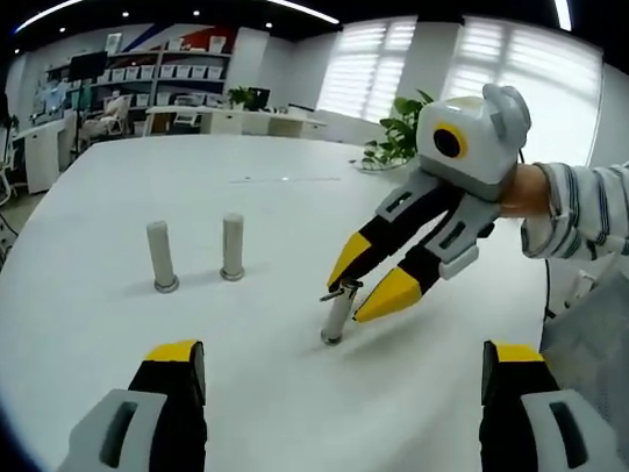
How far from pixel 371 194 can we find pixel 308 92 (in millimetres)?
4395

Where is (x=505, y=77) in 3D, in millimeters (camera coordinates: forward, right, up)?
(1508, 1847, 1619)

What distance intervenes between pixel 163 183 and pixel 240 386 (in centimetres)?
41.0

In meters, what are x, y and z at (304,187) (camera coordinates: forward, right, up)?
(0.521, -0.023, 0.103)

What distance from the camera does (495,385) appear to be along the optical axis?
0.184 ft

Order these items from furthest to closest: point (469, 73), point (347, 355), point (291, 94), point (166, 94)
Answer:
point (291, 94)
point (166, 94)
point (469, 73)
point (347, 355)

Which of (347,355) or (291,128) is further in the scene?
(291,128)

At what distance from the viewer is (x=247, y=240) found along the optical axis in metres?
0.30

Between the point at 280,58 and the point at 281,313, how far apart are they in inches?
230.31

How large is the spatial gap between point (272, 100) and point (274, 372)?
5.69 meters

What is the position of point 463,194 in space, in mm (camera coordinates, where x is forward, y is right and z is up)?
(162, 113, 32)

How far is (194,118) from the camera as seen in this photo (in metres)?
3.63

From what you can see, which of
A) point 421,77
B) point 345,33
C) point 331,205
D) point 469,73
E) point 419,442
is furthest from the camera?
point 345,33

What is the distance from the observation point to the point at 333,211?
1.450ft

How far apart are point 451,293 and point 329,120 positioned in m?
3.94

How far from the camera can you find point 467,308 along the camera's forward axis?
26.1 cm

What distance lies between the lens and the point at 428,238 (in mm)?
158

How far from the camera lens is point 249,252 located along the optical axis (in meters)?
0.28

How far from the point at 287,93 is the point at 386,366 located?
5.50 metres

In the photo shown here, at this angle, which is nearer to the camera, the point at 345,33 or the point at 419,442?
the point at 419,442

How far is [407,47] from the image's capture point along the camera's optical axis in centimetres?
239.1

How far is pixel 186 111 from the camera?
97.74 inches

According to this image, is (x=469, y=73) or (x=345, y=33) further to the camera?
(x=345, y=33)
